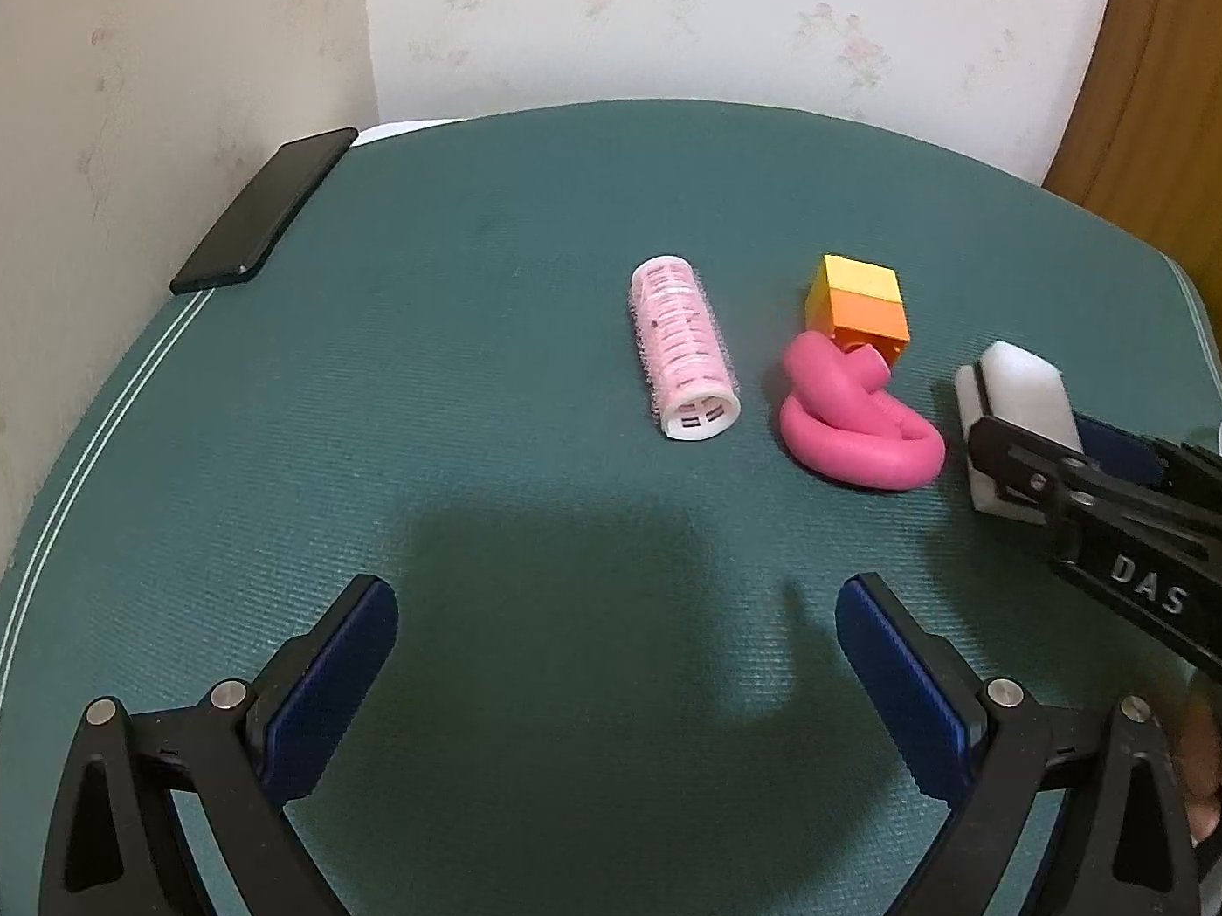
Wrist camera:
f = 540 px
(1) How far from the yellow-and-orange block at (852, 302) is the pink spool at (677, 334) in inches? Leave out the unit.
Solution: 2.7
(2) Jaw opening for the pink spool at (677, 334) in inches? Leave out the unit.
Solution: 1.1
